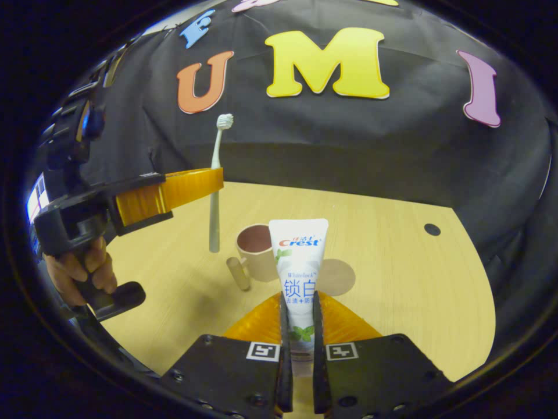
**Question:** Depth reading at the surface at x=428, y=312 in inches? Format: JSON
**Answer:** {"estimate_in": 8.1}

**Question:** Depth reading at the surface at x=424, y=100 in inches? Format: JSON
**Answer:** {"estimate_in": 11.3}

**Question:** Depth reading at the surface at x=417, y=308 in inches? Format: JSON
**Answer:** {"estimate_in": 8.8}

**Question:** Depth reading at the surface at x=189, y=237 in inches? Format: JSON
**Answer:** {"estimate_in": 18.3}

**Question:** Depth reading at the surface at x=361, y=170 in inches? Format: JSON
**Answer:** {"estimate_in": 20.5}

